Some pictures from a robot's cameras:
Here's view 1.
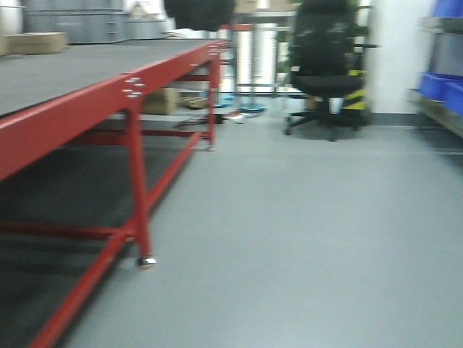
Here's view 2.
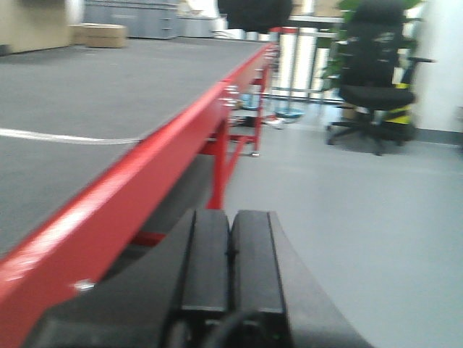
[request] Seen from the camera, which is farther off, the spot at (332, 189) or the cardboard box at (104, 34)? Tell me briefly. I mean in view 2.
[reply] The spot at (332, 189) is farther.
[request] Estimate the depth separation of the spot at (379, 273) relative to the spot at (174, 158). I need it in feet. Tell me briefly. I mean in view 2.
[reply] Approximately 3.0 ft.
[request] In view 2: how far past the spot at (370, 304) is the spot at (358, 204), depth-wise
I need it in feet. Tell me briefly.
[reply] 2.2 ft behind.
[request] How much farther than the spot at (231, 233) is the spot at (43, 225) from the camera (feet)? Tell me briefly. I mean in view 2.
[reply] I'd say 0.7 ft.
